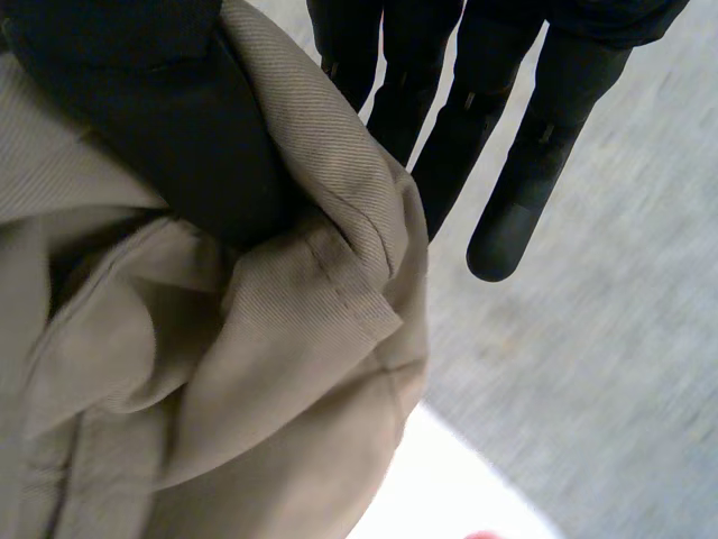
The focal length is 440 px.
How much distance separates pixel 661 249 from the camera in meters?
0.498

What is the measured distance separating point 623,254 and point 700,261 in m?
0.080

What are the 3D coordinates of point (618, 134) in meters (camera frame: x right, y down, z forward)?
(0.284, -0.142, 0.472)

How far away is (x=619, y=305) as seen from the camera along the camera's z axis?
0.527 metres

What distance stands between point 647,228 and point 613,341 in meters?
0.145

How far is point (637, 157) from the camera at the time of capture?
18.65 inches

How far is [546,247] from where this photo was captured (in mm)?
524

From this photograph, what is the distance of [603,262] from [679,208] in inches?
3.72

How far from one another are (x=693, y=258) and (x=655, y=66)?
8.44 inches

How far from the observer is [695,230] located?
1.588ft

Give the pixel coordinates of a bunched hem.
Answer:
(337, 280)

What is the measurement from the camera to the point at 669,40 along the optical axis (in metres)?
0.439

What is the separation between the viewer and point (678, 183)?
473 mm

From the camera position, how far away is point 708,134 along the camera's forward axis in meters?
0.454

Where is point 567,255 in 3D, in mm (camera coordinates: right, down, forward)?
(251, -12, 522)
